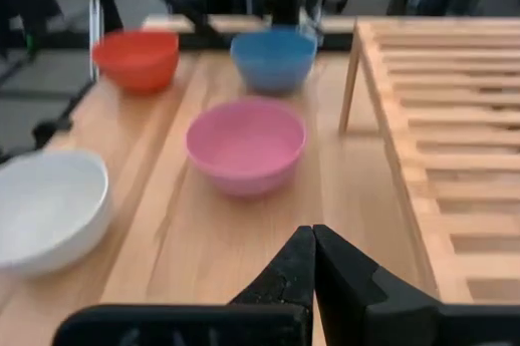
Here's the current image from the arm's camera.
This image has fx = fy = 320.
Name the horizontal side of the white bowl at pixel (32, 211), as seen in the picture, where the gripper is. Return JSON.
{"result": "right"}

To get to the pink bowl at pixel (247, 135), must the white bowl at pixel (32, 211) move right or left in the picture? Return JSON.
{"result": "right"}

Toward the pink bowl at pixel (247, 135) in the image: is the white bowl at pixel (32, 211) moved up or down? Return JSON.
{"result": "up"}

